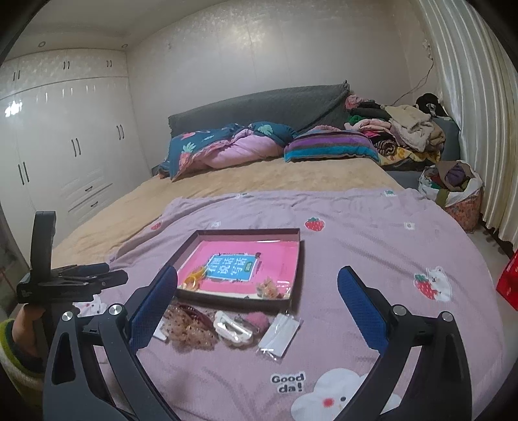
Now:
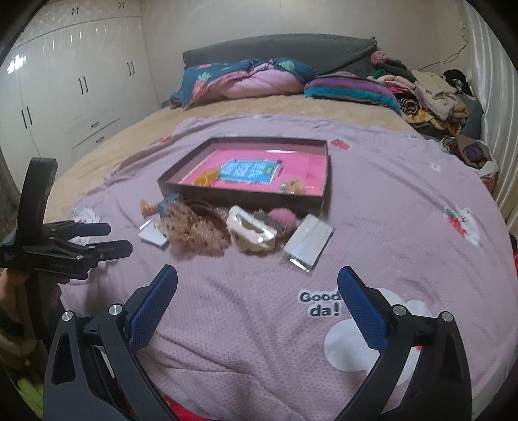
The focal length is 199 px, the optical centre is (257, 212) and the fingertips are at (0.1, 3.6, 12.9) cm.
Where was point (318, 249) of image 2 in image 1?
[287, 341]
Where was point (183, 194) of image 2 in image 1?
[177, 296]
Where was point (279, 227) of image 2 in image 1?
[254, 329]
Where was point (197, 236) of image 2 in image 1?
[192, 336]
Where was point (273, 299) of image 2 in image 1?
[252, 381]
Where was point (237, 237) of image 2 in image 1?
[222, 337]
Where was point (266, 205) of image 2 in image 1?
[245, 305]
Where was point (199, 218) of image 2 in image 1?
[192, 319]
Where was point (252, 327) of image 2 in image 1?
[237, 401]
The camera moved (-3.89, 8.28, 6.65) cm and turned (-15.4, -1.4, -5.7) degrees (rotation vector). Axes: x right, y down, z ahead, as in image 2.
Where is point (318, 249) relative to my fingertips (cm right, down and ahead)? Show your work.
Match in image 1: (287, 341)
Lens distortion: significant, but it mostly cancels in the depth
Corrected for the turn = (287, 341) rotated by (15.4, 1.4, 5.7) degrees = (279, 277)
Parallax in x = 279 - 318 = -39 px
Pixels from centre = 279 - 257 = 22 px
Depth = (focal length × move right - pixels from centre × move ahead) / parallax = (199 × (-3.89) - 22 × 6.65) / (-39) = (-774.11 - 146.3) / (-39) = -920.41 / (-39) = 23.6 cm
Right of the camera ≈ 7.6 cm
Down from the camera ≈ 4.5 cm
From the fingertips = (right, down, depth) - fingertips = (7.6, 4.5, 23.6) - (0.1, 3.6, 12.9) = (7.5, 0.9, 10.7) cm
Would the fingertips close on that exact spot? no
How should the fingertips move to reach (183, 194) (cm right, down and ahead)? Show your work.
Match in image 1: (177, 296)
Lens distortion: too large to triangulate
Depth by eye ≈ 33.9 cm
Right of the camera ≈ -13.2 cm
Down from the camera ≈ -3.3 cm
From the fingertips = (right, down, depth) - fingertips = (-13.2, -3.3, 33.9) - (0.1, 3.6, 12.9) = (-13.3, -6.9, 21.0) cm
Would the fingertips close on that exact spot? no
